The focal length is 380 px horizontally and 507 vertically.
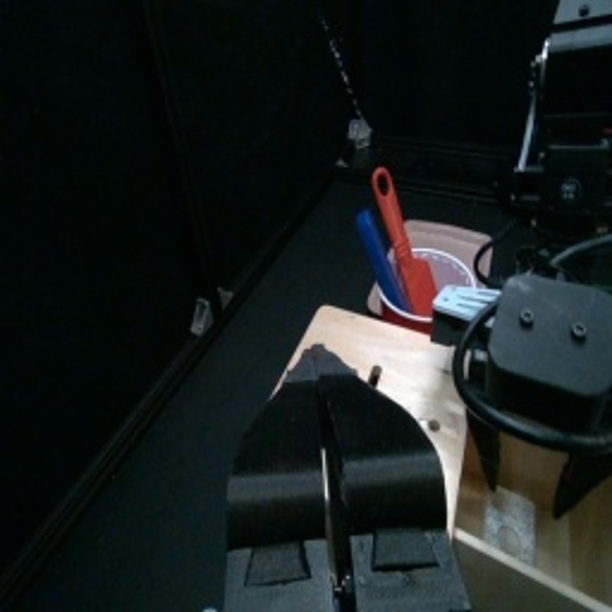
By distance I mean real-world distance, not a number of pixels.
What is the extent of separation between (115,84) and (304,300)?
0.315 m

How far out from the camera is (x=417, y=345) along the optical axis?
0.323 meters

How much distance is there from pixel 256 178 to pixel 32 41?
34.2cm

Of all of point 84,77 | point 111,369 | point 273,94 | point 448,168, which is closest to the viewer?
point 84,77

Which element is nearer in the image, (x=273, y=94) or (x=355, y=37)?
(x=273, y=94)

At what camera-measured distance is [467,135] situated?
2.872 ft

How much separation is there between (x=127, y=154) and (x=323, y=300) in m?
0.297

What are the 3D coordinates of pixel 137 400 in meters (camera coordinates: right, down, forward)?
(-0.204, 0.082, 0.447)

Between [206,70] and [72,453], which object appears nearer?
[72,453]

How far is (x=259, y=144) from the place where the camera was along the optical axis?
0.600m

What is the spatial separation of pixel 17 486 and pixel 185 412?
0.166 m

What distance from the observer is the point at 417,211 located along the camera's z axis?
0.694m

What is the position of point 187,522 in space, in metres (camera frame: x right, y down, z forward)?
(-0.118, 0.158, 0.368)

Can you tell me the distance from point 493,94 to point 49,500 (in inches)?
37.17

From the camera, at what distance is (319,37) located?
0.722 metres

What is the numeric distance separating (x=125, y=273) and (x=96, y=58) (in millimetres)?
158

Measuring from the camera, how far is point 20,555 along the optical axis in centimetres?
34.3

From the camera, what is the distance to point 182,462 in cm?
41.1

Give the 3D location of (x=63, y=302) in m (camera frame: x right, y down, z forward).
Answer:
(-0.229, -0.005, 0.349)

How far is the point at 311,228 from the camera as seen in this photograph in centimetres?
69.5

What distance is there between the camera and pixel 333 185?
80.1cm

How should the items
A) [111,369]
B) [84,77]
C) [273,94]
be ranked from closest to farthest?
[84,77]
[111,369]
[273,94]
